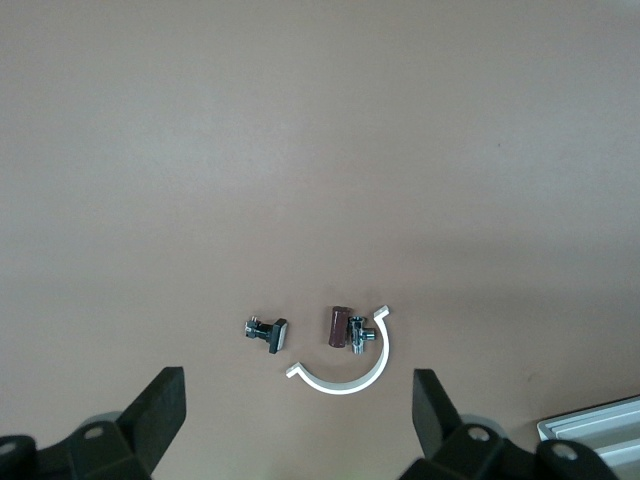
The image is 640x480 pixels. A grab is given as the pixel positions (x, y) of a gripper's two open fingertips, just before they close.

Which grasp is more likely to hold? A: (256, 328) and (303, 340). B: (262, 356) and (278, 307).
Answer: B

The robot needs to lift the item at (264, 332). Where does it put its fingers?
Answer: [[266, 318], [267, 353]]

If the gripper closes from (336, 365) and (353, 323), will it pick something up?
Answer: No

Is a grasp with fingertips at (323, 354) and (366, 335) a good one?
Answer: No

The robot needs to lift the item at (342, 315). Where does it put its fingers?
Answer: [[341, 350], [360, 309]]

